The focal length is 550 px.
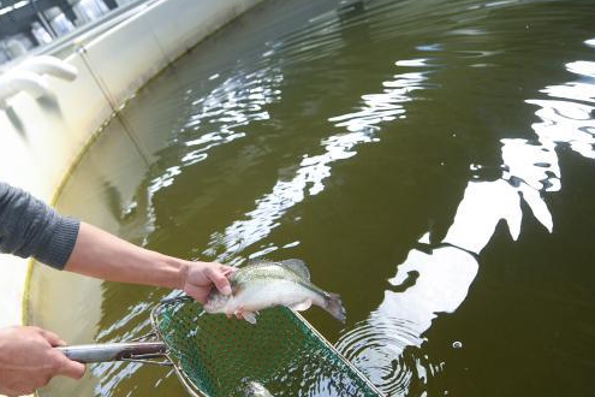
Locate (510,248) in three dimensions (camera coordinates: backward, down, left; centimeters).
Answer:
(-253, 21, -93)

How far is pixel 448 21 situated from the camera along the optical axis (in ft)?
17.1

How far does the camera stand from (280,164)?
405cm

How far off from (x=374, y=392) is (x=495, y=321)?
0.71 metres

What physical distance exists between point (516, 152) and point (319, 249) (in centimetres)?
120

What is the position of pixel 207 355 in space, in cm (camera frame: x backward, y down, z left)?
(-228, 65, 38)

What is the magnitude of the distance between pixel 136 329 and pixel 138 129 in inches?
150

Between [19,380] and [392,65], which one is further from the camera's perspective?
[392,65]

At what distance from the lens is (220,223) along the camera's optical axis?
3651 mm

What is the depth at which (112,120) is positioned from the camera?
7227mm

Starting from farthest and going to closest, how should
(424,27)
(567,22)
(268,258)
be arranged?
(424,27), (567,22), (268,258)

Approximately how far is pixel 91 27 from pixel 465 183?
380 inches

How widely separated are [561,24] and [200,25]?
6.92m

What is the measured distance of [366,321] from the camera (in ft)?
8.11

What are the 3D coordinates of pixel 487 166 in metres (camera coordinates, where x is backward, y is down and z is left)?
(-3.07, -0.18, -1.02)

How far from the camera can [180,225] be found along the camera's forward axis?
151 inches

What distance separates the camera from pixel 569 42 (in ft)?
12.8

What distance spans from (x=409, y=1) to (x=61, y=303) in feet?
16.3

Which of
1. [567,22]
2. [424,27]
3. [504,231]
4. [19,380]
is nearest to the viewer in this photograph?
[19,380]

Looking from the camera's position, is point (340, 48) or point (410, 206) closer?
point (410, 206)

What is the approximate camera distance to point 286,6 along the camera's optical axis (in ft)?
31.2

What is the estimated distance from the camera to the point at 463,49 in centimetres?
449

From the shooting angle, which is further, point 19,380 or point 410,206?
point 410,206
